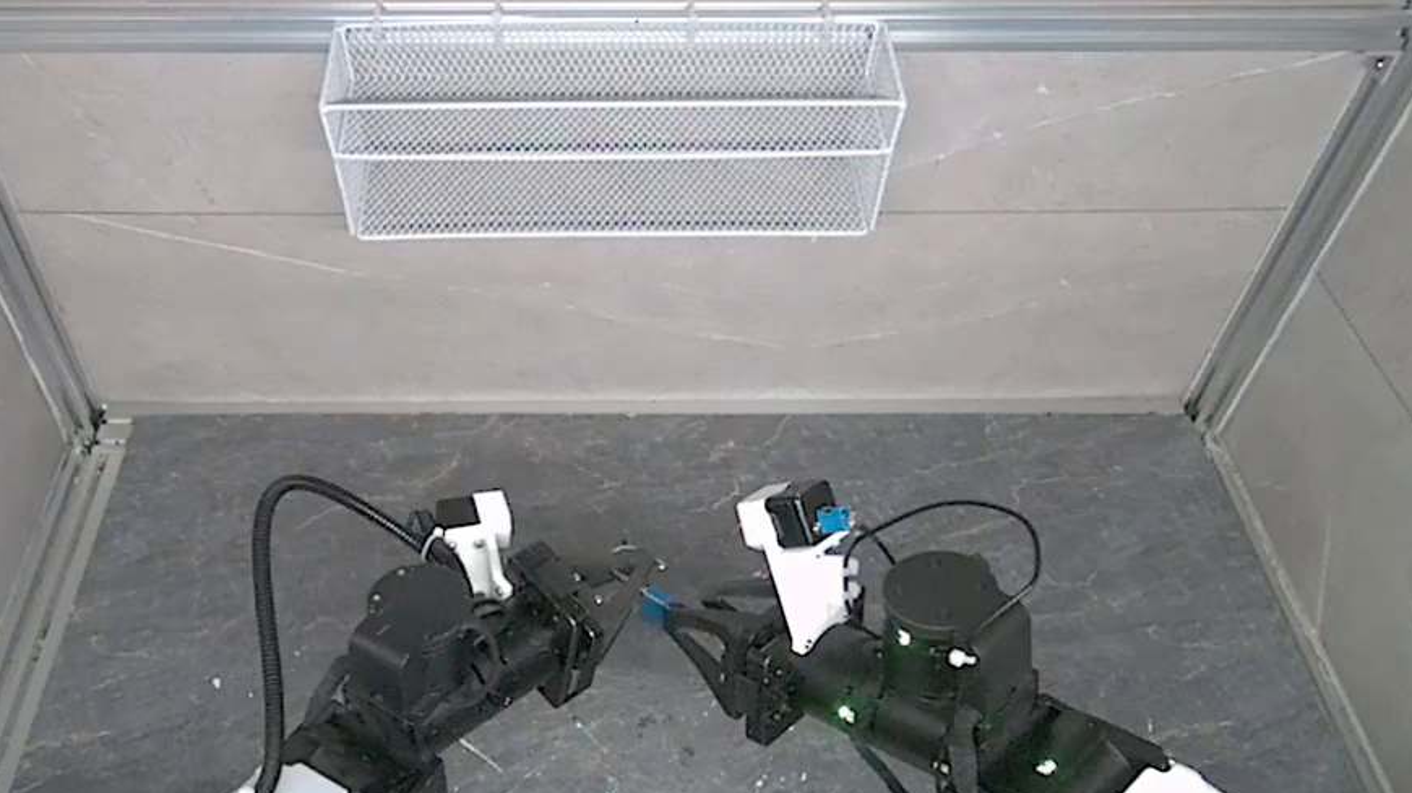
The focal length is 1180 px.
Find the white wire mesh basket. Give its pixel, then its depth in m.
(419, 151), 0.956 m
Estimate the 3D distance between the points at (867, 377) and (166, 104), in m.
0.721
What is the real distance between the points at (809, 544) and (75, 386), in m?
0.878
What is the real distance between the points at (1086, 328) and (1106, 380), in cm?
8.7
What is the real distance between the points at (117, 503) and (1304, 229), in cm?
114.7
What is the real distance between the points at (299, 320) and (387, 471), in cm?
17.1
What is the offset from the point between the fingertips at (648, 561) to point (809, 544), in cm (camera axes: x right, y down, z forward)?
8.1, -1.6, -14.7
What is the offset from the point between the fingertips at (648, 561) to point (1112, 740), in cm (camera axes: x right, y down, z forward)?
22.0, 8.0, -20.8
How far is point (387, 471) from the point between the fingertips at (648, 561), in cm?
46.8
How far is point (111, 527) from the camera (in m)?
1.138
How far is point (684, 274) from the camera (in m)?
1.142
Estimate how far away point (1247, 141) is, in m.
1.043
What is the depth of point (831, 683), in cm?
66.0
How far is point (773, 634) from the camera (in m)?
0.684
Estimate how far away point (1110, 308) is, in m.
1.179
